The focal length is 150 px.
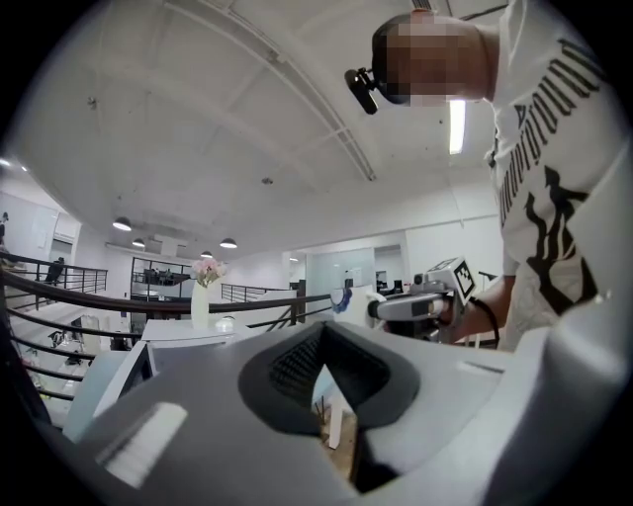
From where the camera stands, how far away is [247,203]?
13.923 feet

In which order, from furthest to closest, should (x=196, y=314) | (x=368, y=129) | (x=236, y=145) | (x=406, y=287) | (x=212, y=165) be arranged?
1. (x=406, y=287)
2. (x=212, y=165)
3. (x=236, y=145)
4. (x=368, y=129)
5. (x=196, y=314)

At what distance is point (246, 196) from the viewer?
3919mm

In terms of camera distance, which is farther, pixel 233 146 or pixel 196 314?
pixel 233 146

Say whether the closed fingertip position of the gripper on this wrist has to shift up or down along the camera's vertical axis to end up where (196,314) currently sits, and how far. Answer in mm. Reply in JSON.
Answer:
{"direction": "down", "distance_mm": 200}

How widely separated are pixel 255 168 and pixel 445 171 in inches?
153.93

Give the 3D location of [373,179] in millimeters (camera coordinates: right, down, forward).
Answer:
(1205, -1609, 3025)

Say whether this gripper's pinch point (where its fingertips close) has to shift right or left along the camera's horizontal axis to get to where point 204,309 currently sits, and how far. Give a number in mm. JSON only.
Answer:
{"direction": "left", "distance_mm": 471}

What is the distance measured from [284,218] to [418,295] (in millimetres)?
4615

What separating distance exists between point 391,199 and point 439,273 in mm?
3037

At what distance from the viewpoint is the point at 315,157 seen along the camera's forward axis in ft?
8.791

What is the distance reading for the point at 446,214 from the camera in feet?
6.961

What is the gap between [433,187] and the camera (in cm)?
228.3

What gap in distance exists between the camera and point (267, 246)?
4.842 metres

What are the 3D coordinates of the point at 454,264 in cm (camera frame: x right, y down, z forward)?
(23.1, 2.2, 20.2)

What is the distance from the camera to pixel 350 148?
230.6 centimetres

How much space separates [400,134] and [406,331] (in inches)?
115.38

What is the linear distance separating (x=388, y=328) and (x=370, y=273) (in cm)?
474.0

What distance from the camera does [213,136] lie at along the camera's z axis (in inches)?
76.25

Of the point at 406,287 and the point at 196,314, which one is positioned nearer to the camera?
the point at 196,314

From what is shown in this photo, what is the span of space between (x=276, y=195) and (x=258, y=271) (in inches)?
115.37

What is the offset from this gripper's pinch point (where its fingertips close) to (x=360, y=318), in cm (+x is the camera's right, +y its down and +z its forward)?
(5.8, 5.5, 11.2)

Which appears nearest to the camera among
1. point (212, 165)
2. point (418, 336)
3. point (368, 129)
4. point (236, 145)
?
point (418, 336)

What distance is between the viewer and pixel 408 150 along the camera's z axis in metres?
2.199

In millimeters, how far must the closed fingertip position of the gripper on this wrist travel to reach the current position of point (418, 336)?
211

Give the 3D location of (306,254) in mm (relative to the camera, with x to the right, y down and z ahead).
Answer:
(-487, 117, 5490)
